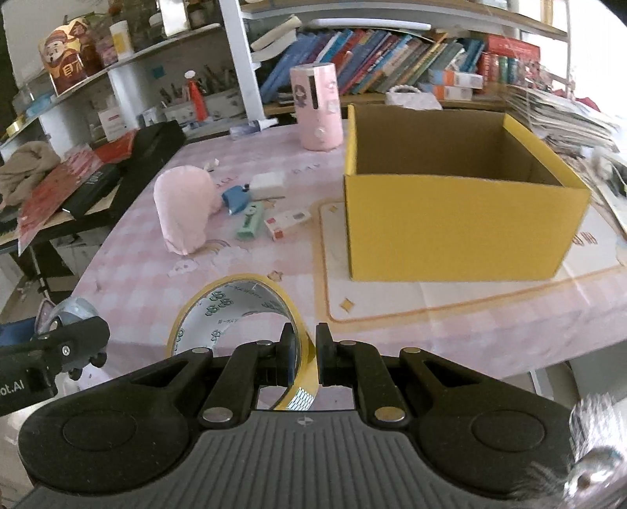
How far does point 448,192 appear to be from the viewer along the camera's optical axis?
20.0 centimetres

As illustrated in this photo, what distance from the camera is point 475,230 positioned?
0.22m

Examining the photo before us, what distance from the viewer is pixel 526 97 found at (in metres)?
0.43

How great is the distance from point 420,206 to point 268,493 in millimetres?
218

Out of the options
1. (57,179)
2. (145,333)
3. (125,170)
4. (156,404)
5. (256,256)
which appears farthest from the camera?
(57,179)

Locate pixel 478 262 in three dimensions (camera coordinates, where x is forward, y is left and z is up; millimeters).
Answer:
(244, -167, -2)

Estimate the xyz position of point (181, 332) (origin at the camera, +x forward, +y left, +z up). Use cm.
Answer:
(14.0, 6.4, -3.8)

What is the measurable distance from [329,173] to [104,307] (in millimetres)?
388

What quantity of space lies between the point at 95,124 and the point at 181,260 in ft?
3.18

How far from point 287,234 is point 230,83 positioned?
68.5cm

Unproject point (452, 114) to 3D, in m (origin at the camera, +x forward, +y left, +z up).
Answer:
(0.330, -0.206, 0.201)

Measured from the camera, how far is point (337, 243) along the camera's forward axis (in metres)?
0.33

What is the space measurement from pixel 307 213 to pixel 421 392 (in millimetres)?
310

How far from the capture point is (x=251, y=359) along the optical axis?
82 millimetres

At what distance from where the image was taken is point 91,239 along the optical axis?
1.02 m

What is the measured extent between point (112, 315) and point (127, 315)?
0.085ft

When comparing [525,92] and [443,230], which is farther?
[525,92]

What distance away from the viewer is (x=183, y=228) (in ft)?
1.06

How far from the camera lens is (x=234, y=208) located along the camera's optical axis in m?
0.40

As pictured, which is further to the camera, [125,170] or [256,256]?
[125,170]

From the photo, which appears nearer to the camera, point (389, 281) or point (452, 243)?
point (452, 243)

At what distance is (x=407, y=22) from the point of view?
519 millimetres

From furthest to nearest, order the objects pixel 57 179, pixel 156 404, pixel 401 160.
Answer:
1. pixel 57 179
2. pixel 401 160
3. pixel 156 404
